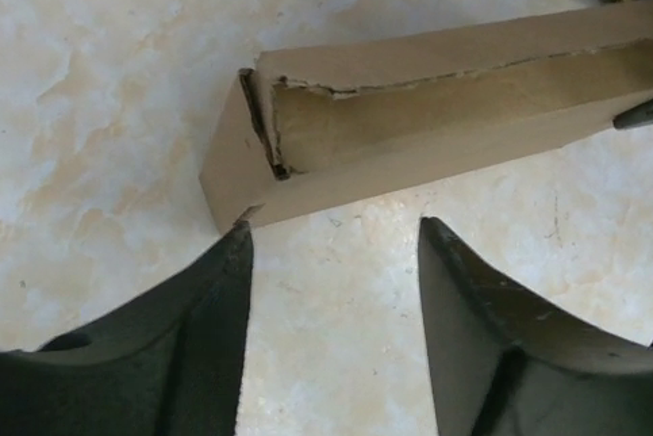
> Estimate the straight-line distance from the gripper tips to the plain brown corrugated paper box near (356,121).
[A] 3.0 centimetres
[B] 1.7 centimetres
A
